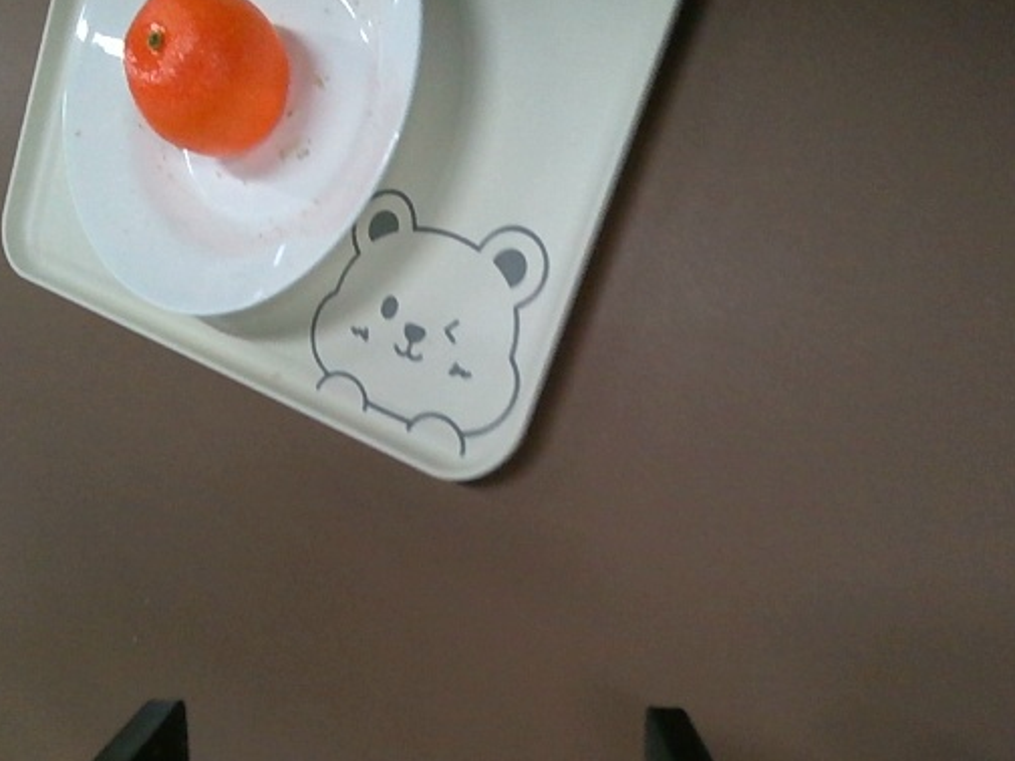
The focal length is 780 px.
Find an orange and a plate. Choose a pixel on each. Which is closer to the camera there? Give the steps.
Orange: at (208, 67), depth ~ 34.4 cm
Plate: at (202, 236), depth ~ 41.7 cm
Compare the depths: 34.4 < 41.7
Closer to the camera: orange
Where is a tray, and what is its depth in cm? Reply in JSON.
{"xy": [413, 343], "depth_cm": 35.5}
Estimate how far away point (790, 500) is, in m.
0.285
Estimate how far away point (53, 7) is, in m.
0.465
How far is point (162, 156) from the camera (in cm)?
43.2
